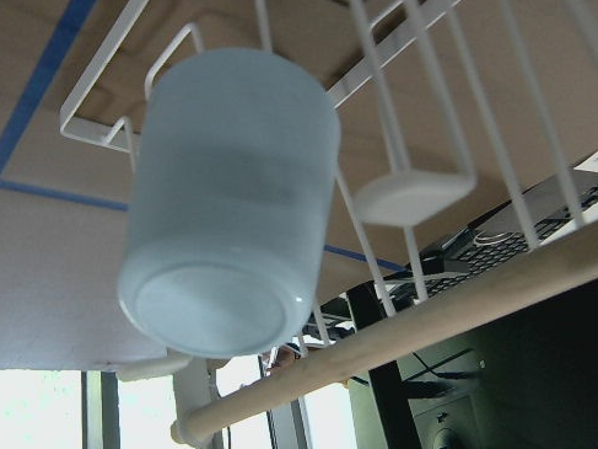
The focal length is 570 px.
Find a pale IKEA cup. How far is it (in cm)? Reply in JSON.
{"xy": [235, 182], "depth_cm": 15.6}
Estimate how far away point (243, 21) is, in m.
0.277
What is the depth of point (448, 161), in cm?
43.7
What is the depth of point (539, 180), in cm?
49.1
